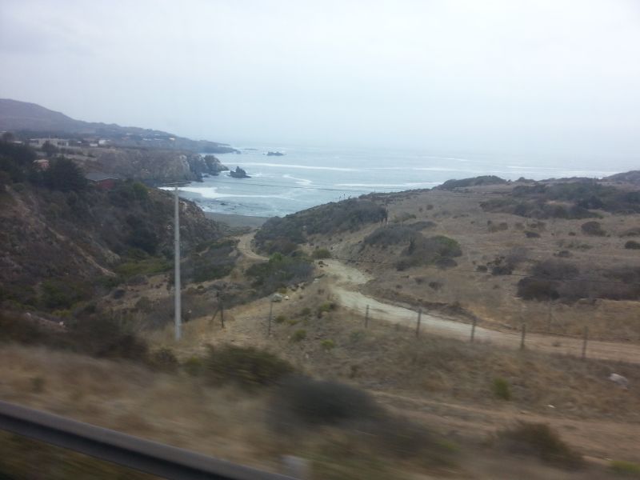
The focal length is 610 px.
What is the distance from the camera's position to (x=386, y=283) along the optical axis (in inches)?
1091

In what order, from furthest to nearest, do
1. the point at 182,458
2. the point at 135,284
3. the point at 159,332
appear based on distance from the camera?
1. the point at 135,284
2. the point at 159,332
3. the point at 182,458

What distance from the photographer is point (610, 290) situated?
2289 cm

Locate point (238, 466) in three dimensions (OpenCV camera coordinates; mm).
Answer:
(-504, 1404, 3811)

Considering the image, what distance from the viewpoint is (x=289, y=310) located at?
73.8 feet

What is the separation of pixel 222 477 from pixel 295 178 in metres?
72.0

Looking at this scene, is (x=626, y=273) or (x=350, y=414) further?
(x=626, y=273)

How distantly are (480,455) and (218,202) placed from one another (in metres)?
35.6

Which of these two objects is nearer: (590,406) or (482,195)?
(590,406)

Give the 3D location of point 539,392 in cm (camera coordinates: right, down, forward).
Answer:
(479, 333, 1339)

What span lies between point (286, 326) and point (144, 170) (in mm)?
31784

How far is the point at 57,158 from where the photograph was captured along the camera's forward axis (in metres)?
43.8

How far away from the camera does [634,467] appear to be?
5.82 meters

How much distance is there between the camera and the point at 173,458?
381 cm

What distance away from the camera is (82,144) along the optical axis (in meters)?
61.2

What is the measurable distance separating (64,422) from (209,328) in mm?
16037

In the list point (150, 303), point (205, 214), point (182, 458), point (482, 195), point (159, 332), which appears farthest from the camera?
point (482, 195)

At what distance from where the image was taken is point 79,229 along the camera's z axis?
116 ft

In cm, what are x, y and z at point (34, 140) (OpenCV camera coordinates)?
(-2676, -935, 5756)

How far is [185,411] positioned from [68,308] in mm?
18954

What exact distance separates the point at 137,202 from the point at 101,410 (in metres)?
35.9

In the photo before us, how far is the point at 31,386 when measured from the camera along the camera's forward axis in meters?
6.56

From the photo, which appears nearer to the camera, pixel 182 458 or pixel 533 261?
pixel 182 458
